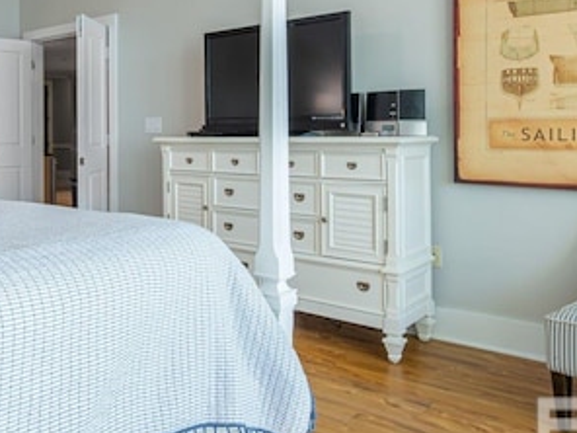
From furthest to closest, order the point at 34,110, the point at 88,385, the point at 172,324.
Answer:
the point at 34,110 → the point at 172,324 → the point at 88,385

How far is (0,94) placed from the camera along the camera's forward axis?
15.4 ft

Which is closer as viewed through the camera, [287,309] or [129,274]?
[129,274]

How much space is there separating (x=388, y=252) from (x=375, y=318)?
1.05ft

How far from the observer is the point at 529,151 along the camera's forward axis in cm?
306

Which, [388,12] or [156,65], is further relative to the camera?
[156,65]

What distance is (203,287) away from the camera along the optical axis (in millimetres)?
1434

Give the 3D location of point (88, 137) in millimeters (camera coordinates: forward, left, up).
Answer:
(4458, 1553, 607)

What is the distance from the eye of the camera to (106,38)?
4.30m

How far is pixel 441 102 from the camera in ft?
10.6

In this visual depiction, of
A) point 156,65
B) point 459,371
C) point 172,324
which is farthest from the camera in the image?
point 156,65

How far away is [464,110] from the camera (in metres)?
3.16

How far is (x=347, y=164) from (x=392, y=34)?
82 centimetres

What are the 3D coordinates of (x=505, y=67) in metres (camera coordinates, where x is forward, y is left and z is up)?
(3.05, -0.99, 0.72)

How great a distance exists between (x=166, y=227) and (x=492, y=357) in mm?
2145

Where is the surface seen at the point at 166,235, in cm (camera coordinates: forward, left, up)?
(144, 30, -4)

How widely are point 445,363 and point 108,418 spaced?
7.10 ft

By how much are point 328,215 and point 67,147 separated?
7.01m

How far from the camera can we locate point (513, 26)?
9.85ft

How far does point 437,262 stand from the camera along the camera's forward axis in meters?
3.35

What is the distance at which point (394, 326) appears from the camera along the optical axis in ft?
9.80

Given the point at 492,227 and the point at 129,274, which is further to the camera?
the point at 492,227

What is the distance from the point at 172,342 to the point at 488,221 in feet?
7.39
